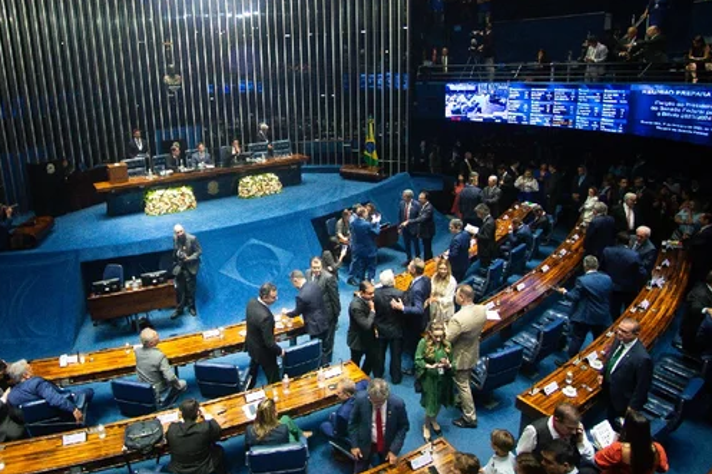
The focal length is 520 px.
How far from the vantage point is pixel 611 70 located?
39.6ft

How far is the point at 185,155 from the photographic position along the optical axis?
13236mm

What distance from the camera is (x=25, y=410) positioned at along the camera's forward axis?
5.24 meters

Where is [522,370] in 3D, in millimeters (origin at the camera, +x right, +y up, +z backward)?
(2208, -1758, -7346)

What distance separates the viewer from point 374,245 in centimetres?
996

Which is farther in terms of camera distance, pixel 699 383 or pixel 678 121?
pixel 678 121

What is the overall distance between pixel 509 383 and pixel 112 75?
1235 centimetres

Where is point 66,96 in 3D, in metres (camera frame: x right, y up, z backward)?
(-7.28, 3.53, -12.33)

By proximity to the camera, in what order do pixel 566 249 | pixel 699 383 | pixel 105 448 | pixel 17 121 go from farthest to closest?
pixel 17 121 → pixel 566 249 → pixel 699 383 → pixel 105 448

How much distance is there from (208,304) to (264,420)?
16.8ft

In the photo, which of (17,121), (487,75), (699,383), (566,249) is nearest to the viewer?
(699,383)

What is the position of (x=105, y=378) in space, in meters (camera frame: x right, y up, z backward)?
(-3.05, -1.70, -6.28)

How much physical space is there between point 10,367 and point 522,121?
1137cm

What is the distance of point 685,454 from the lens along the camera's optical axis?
591cm

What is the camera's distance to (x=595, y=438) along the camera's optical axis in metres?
4.36

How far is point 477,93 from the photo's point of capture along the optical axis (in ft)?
45.0

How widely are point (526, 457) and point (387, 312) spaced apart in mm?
2821

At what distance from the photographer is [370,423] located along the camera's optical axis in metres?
4.89

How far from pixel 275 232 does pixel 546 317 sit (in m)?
5.35

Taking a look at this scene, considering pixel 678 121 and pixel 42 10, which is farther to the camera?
pixel 42 10

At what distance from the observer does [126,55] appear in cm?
1353

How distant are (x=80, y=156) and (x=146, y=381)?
363 inches

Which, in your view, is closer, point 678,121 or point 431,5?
point 678,121
